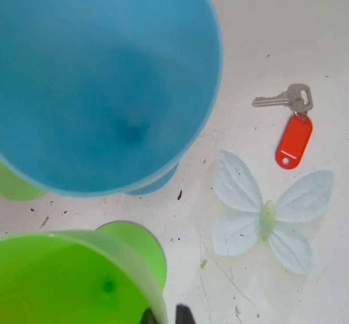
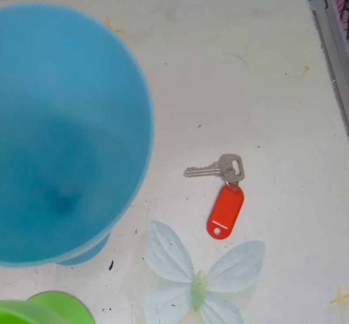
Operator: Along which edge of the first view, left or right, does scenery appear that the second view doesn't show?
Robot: Left.
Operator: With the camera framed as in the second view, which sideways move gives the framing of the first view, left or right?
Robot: Left.
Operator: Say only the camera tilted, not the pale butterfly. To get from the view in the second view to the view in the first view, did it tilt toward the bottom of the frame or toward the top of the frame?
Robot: Toward the bottom of the frame.
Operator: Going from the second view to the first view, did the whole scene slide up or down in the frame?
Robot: Up.
